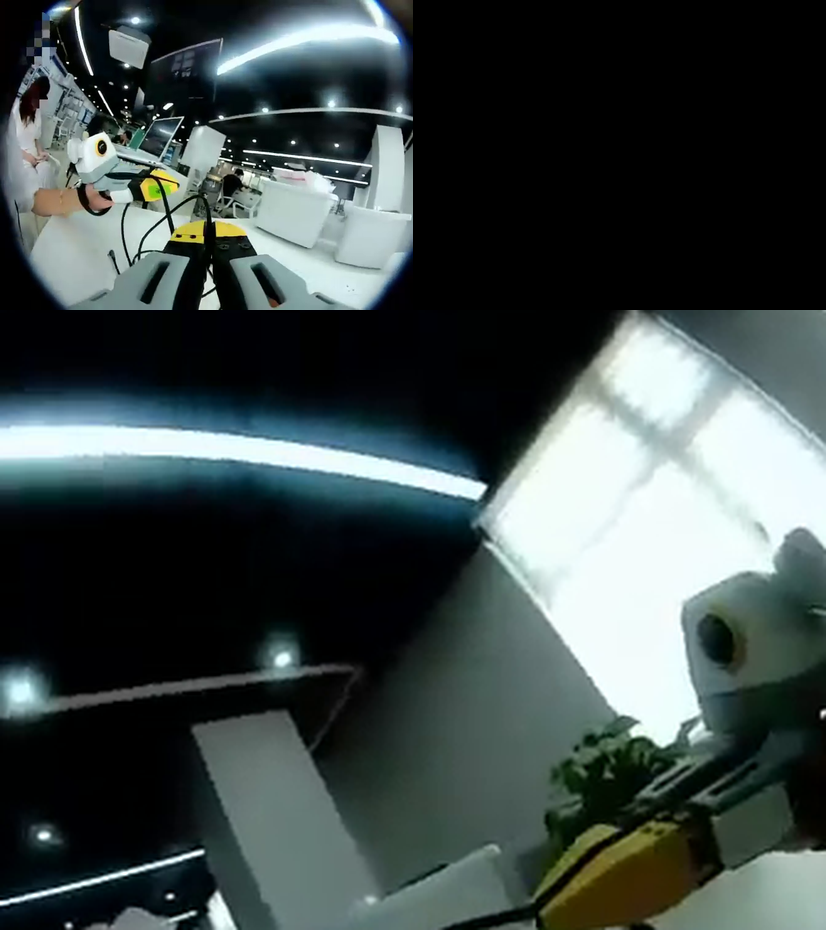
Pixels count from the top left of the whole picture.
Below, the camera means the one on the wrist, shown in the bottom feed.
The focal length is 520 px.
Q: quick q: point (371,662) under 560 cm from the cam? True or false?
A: true
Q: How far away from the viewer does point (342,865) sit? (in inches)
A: 108.4 in
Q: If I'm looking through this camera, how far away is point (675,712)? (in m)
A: 2.269 m
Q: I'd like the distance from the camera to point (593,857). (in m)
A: 0.165 m
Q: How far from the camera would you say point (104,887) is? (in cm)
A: 394.4 cm
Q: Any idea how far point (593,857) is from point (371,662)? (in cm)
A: 374.4 cm
